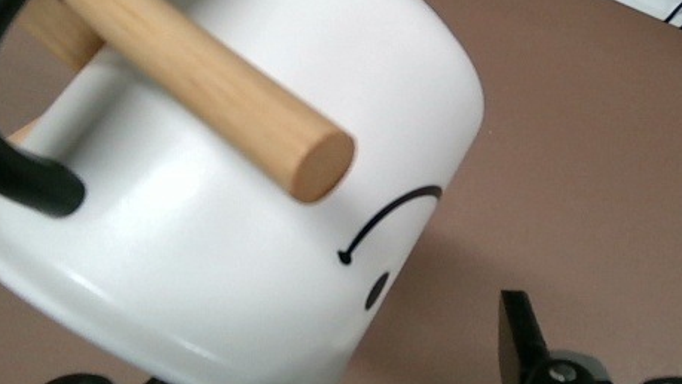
(1) Please report the distance between the fingertips and the wooden peg. A rough figure will do.
Solution: 0.12 m.
(2) Which way is the cup from the gripper, left or right?
Solution: Left.
